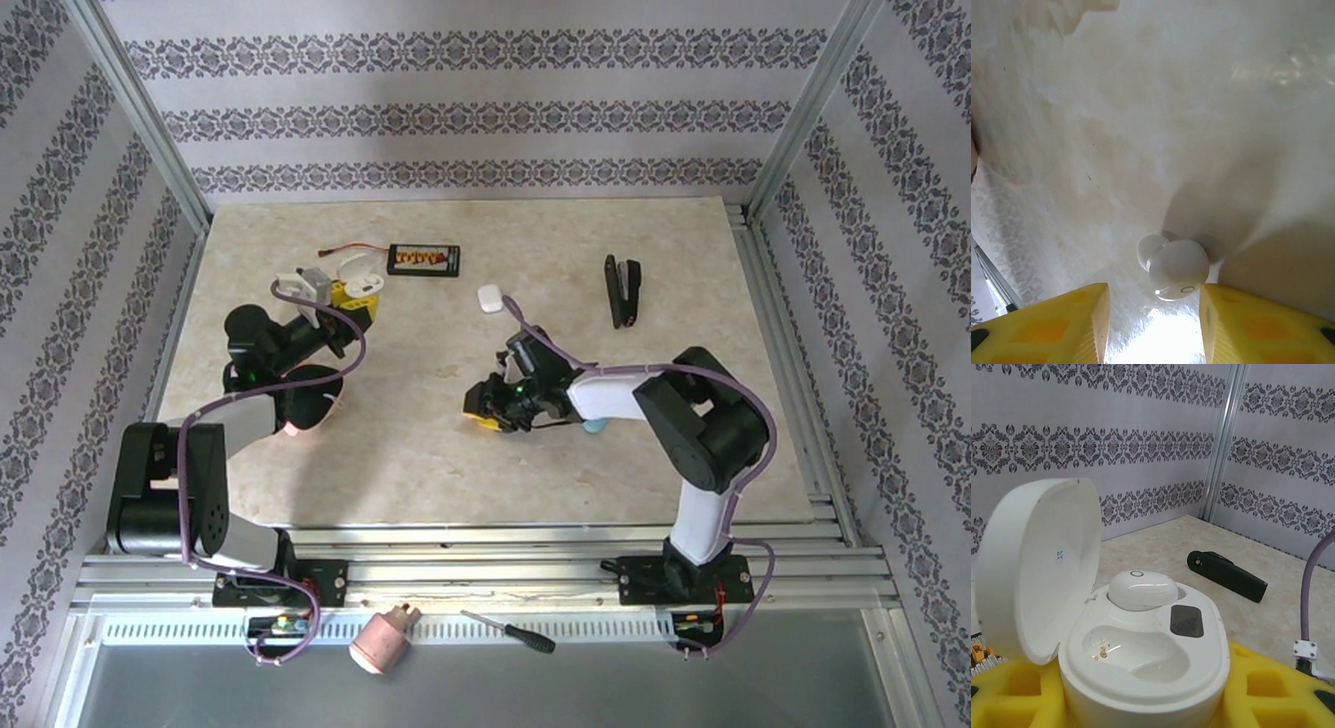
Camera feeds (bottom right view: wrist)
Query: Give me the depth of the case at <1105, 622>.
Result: 7.6 centimeters
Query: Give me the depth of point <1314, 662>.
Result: 28.2 centimeters
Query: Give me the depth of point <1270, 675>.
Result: 6.9 centimeters
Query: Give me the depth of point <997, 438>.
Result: 42.0 centimeters
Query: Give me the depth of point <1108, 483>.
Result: 61.7 centimeters
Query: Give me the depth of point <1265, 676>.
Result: 6.9 centimeters
